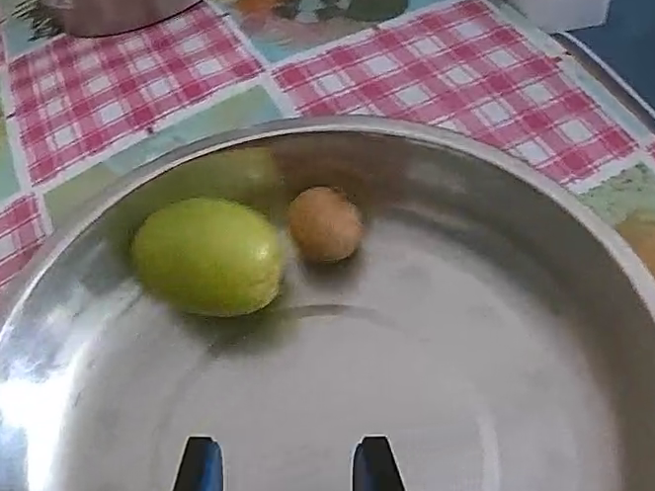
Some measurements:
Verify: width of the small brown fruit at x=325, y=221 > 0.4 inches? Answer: yes
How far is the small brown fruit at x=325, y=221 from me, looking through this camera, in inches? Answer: Maybe 8.0 inches.
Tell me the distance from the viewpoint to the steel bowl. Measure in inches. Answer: 7.7 inches from the camera.
